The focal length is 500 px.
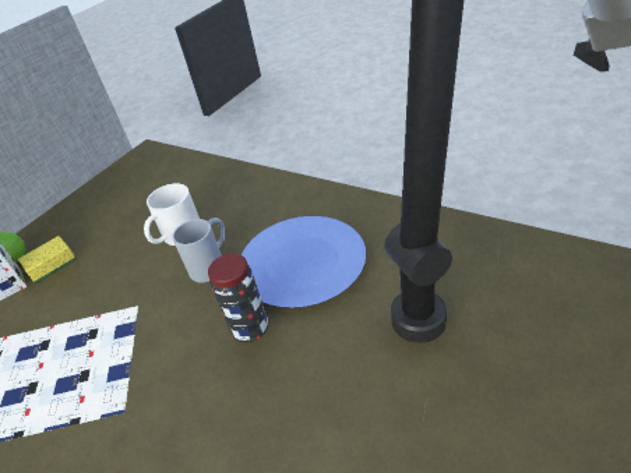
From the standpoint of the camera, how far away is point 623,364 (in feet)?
2.14

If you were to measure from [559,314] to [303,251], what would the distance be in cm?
41.8

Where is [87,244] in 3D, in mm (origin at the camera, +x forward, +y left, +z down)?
(1017, 477, 18)

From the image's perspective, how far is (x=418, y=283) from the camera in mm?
636

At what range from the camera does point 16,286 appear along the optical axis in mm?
931

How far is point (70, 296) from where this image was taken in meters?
0.91

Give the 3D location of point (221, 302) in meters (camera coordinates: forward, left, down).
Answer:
(0.704, 0.135, 0.094)

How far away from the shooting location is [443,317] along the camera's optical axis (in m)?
0.71

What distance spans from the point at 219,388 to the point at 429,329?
1.021ft

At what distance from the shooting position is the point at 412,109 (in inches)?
20.17

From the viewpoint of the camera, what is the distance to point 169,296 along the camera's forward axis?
2.845 feet

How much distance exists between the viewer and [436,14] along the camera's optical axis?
1.459 ft

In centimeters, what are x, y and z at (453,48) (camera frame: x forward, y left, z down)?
(46.7, -12.7, -17.4)

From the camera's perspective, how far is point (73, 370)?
77.4 centimetres

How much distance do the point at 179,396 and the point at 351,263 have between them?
34.8 cm

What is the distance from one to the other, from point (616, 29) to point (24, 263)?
1018 mm

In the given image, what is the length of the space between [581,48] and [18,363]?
95.1 centimetres
